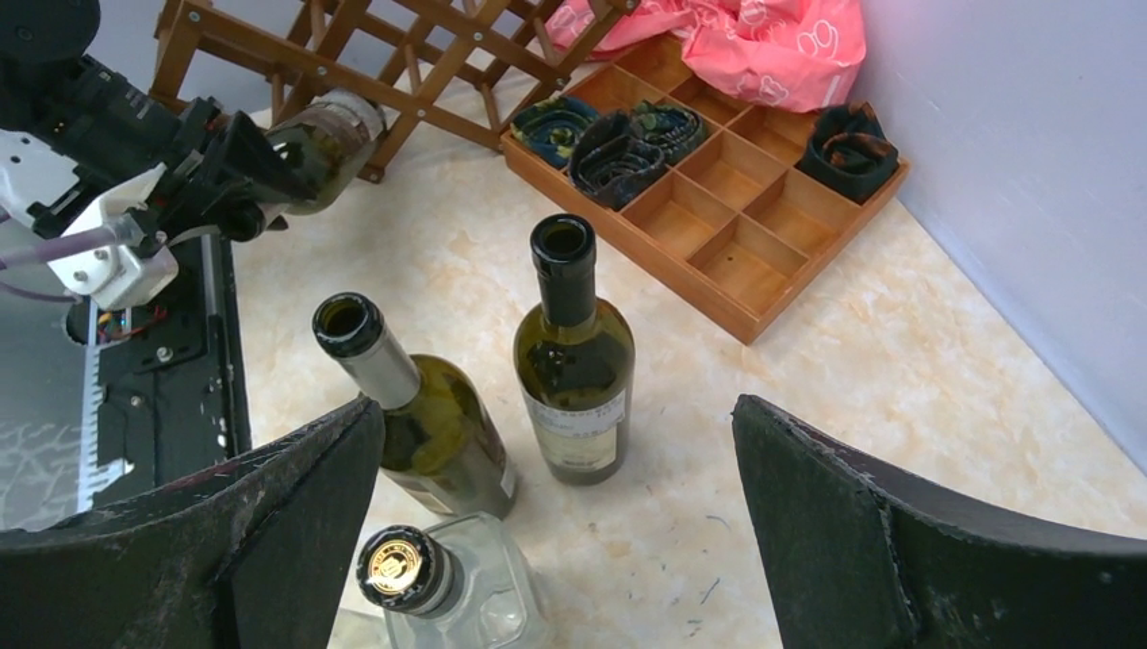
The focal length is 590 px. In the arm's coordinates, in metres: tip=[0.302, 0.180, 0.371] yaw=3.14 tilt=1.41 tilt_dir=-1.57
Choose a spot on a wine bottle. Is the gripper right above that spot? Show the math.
Wine bottle: pixel (575, 337)
Spot straight below the gripper: (575, 590)
Error right in the image ≈ 0.003 m
Error up in the image ≈ 0.101 m
Image right, in the arm's axes = (cos(yaw), sin(yaw)) = (cos(3.14), sin(3.14)) = (-1.000, 0.002)
Image up, in the arm's axes = (-sin(yaw), cos(yaw)) = (-0.002, -1.000)
Move = error right × image right + error up × image up = 0.003 × (-1.000, 0.002) + 0.101 × (-0.002, -1.000) = (-0.003, -0.101) m
Goal = tip + move = (0.302, 0.180) + (-0.003, -0.101) = (0.299, 0.079) m
Length of the move = √((-0.003)² + (-0.101)²) = 0.101 m
Lined up (within 0.02 m)? 0.101 ≥ 0.02, so no
